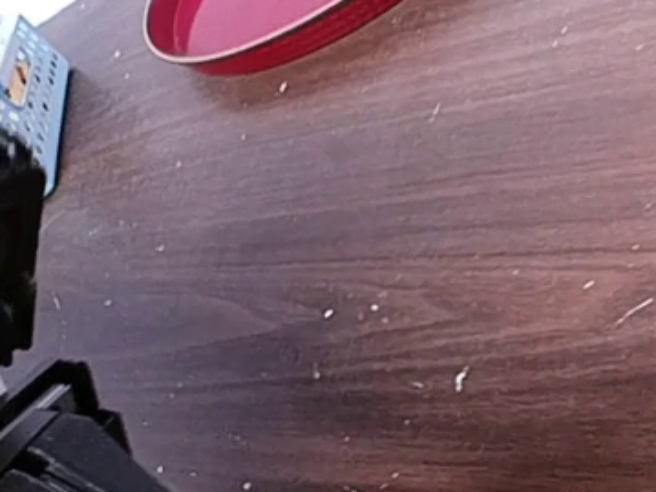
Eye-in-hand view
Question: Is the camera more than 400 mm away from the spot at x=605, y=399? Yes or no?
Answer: no

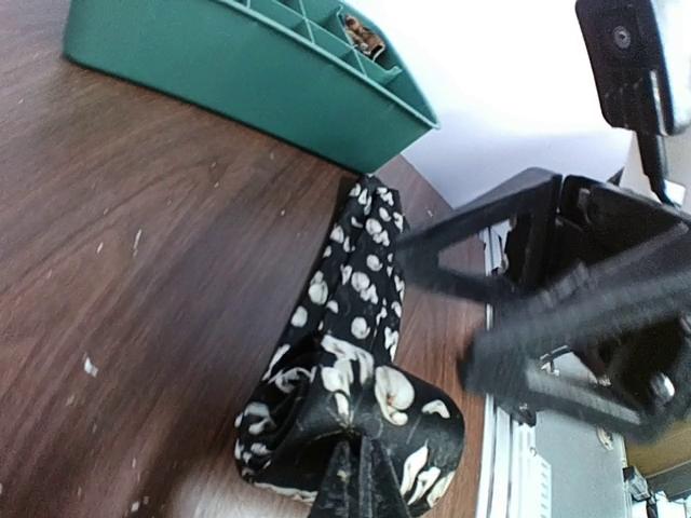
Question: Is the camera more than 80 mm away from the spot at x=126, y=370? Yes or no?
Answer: yes

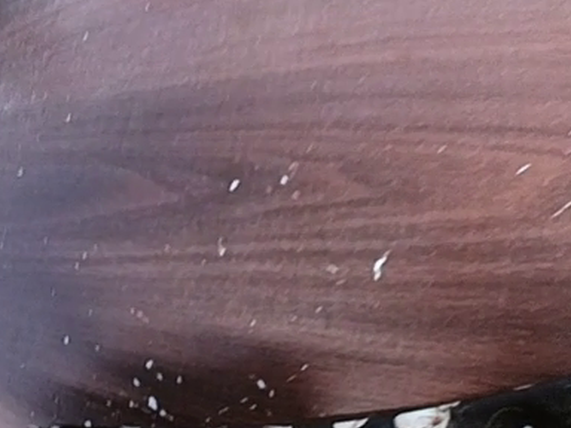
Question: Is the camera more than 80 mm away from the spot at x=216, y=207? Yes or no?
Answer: yes

